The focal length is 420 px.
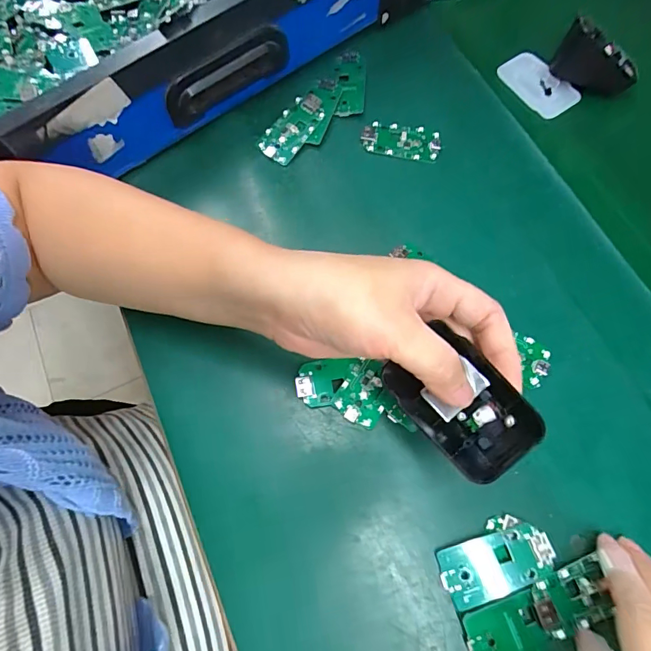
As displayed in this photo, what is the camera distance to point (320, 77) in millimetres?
360

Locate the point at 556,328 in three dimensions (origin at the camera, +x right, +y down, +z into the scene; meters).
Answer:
(0.159, 0.002, 0.292)

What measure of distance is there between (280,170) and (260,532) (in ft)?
0.876

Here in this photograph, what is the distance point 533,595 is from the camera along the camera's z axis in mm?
236

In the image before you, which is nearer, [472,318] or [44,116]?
[472,318]

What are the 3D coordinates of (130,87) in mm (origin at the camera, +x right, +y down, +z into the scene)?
(-131, -159, 284)

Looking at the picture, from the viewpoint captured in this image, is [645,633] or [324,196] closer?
[645,633]

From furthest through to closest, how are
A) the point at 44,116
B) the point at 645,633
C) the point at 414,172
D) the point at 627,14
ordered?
the point at 627,14 > the point at 414,172 > the point at 44,116 > the point at 645,633

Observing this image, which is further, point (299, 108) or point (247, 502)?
point (299, 108)

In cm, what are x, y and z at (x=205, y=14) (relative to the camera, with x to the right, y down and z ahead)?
(-8.0, -20.6, 28.1)

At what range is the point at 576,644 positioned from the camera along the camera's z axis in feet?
0.751

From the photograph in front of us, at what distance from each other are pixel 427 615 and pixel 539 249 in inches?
9.69

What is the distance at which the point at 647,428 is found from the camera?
0.273 meters

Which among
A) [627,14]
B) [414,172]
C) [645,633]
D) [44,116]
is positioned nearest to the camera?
[645,633]

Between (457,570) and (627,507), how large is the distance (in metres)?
0.112

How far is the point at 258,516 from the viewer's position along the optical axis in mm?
262

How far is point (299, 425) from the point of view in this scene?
0.908 ft

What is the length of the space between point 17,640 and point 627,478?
0.329 metres

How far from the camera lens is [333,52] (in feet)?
1.206

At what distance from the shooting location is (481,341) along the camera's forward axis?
0.696 ft

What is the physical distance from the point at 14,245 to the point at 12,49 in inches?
8.96

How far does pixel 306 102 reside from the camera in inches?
13.71

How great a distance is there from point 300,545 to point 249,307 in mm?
155
